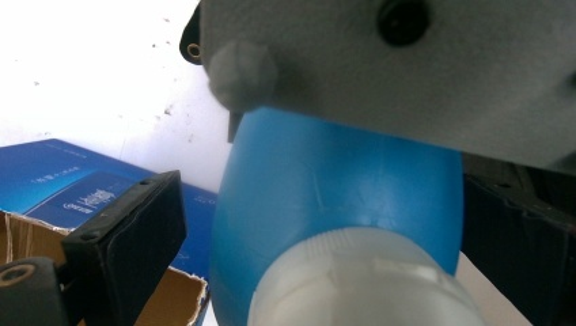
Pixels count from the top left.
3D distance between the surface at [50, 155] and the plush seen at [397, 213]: no plush in view
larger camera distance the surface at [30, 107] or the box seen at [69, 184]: the surface at [30, 107]
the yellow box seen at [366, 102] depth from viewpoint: not found
